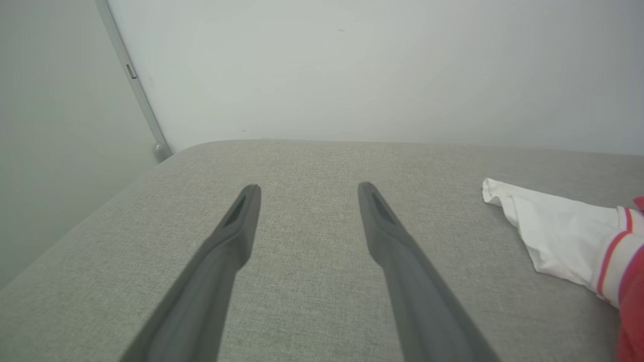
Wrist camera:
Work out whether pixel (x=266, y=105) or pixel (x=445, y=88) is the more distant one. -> Pixel (x=266, y=105) is further away.
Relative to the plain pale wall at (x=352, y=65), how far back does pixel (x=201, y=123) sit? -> Pixel (x=201, y=123) sits 6.4 inches further back.
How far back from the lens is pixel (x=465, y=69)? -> It's roughly 19.0 inches from the lens.
